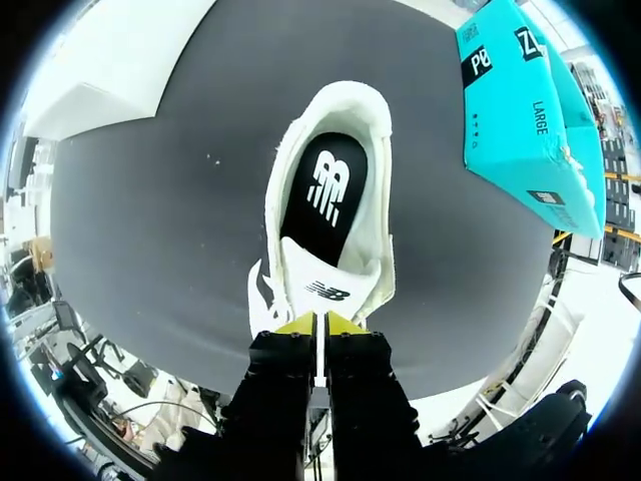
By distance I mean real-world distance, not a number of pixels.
Pixel column 165, row 236 lies at a distance from pixel column 333, row 153 of about 21.2 centimeters.
Of pixel column 333, row 153 and pixel column 163, row 187, the more distant from the viewpoint is pixel column 163, row 187.
Pixel column 321, row 403 has a depth from the camera of 26.8 centimeters.
Relative to the camera, pixel column 412, row 394 sits at a depth of 28.6 centimeters.
Going straight from pixel column 163, row 187 to pixel column 232, row 370 covers 26.2 centimeters.
Comparing pixel column 159, row 230 and pixel column 232, row 370, the more distant object is pixel column 232, row 370.
Pixel column 165, row 236 appears at a camera distance of 20.5 centimeters.
